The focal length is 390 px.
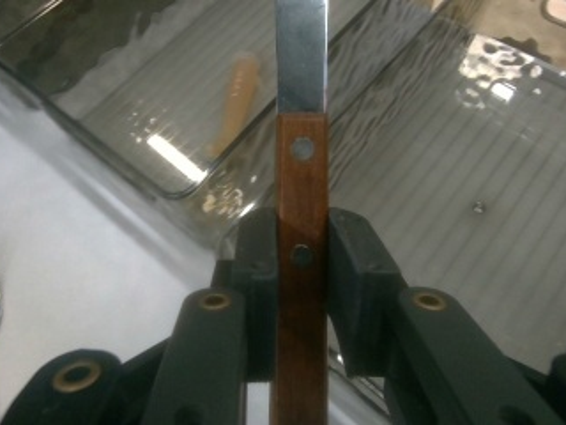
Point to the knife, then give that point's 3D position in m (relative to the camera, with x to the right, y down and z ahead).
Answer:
(301,177), at (0.004, -0.008, 0.087)

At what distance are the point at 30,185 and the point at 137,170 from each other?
0.138 metres

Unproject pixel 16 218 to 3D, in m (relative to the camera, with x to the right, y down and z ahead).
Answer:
(-0.175, 0.004, 0.244)

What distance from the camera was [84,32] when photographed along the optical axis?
23.8 centimetres

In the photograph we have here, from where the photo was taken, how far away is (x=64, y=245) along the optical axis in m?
0.235

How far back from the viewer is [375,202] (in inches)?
9.33

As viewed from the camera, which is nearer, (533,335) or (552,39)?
(533,335)

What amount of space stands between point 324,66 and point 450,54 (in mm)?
229

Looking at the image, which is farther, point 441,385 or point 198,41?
point 198,41

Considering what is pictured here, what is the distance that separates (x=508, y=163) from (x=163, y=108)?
233 mm

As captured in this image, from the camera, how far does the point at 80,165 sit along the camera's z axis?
0.259 metres

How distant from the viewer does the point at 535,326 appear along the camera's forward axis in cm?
20.6

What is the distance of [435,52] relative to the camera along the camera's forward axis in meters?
0.240

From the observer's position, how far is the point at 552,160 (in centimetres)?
24.5

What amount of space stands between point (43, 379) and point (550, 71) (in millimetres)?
332

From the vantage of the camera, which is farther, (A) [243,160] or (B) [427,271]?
(B) [427,271]

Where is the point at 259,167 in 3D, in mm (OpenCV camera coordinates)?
(-13, -24, 203)

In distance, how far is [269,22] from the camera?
0.303 metres
